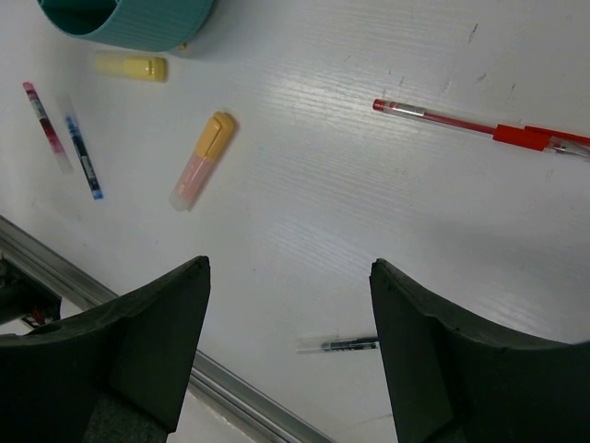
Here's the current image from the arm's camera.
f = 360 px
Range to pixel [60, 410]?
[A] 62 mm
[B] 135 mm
A

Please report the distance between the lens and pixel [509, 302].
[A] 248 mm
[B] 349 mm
A

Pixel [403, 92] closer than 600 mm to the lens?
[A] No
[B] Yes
B

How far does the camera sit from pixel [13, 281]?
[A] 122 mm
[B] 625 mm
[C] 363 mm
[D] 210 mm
B

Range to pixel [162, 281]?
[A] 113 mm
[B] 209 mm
A

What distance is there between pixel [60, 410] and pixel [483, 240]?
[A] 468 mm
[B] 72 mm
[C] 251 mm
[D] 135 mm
C

